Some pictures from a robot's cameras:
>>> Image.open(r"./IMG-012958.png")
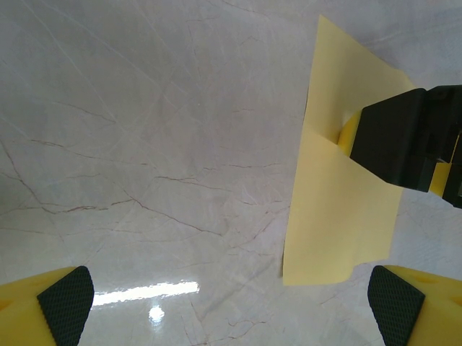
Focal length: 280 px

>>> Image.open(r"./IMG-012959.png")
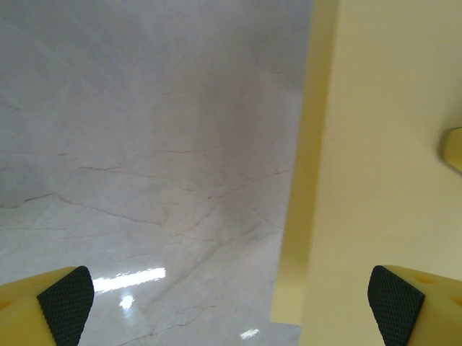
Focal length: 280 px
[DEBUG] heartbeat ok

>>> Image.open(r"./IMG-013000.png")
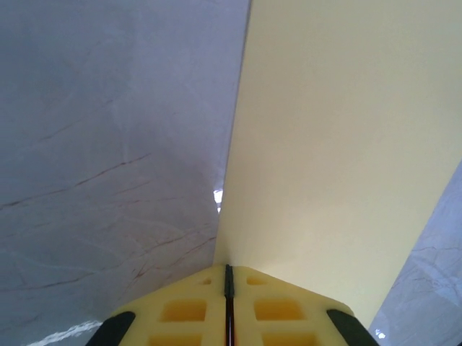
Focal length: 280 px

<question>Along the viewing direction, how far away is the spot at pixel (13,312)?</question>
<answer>6.5 cm.</answer>
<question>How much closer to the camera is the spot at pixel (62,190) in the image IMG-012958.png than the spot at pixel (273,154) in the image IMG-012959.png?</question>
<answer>11.5 cm.</answer>
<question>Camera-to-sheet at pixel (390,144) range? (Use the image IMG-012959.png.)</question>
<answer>13.0 cm.</answer>
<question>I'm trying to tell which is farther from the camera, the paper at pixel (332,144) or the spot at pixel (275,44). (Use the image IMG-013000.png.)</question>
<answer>The paper at pixel (332,144).</answer>
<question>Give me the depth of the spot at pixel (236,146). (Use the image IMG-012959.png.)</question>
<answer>19.8 cm.</answer>
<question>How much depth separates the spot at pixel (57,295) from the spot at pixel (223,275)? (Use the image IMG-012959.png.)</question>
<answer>13.0 cm.</answer>
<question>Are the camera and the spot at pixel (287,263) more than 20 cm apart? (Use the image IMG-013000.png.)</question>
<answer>No.</answer>
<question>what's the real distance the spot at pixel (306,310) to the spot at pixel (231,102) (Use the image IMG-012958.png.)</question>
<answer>18.3 cm.</answer>
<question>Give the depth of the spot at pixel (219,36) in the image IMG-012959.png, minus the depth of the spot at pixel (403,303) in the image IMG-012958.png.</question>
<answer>9.9 cm.</answer>
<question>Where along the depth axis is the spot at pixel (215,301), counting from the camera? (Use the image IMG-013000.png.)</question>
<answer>6.7 cm.</answer>
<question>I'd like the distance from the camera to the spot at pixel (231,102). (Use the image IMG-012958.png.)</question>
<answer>16.2 cm.</answer>
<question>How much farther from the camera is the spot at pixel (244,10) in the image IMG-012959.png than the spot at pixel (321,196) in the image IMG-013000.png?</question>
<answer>8.5 cm.</answer>
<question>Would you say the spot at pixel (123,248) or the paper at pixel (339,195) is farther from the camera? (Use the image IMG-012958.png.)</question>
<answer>The paper at pixel (339,195).</answer>
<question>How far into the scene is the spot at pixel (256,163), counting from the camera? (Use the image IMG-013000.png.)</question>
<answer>8.2 cm.</answer>
